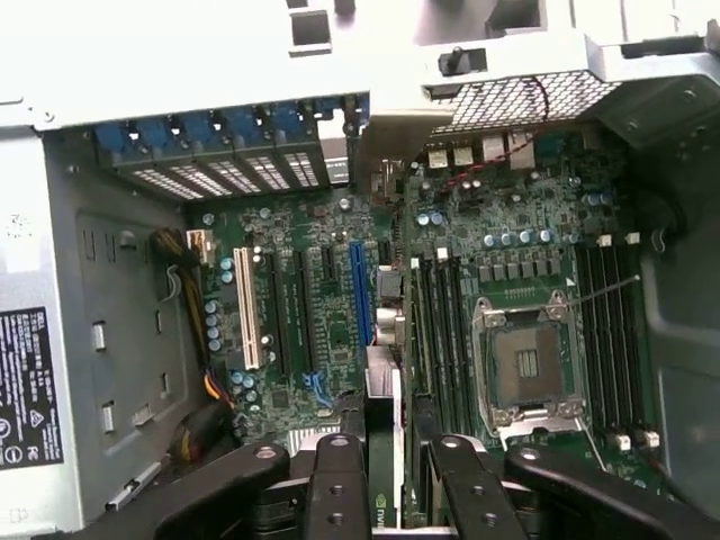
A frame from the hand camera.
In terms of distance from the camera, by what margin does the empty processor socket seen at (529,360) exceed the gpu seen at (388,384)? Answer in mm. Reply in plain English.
Around 179 millimetres deeper.

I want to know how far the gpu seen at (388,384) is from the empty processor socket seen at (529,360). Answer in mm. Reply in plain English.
They're about 214 millimetres apart.

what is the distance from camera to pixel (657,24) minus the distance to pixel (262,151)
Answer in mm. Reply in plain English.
Around 125 millimetres, I think.

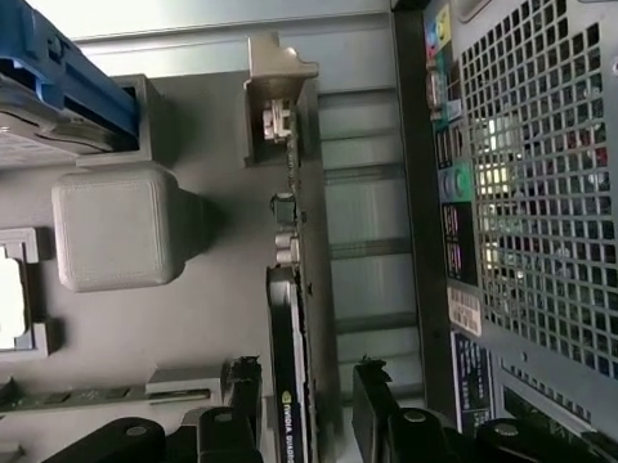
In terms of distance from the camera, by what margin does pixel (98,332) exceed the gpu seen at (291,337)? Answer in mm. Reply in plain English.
Around 65 millimetres deeper.

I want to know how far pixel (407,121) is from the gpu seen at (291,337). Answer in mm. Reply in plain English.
They're about 126 millimetres apart.

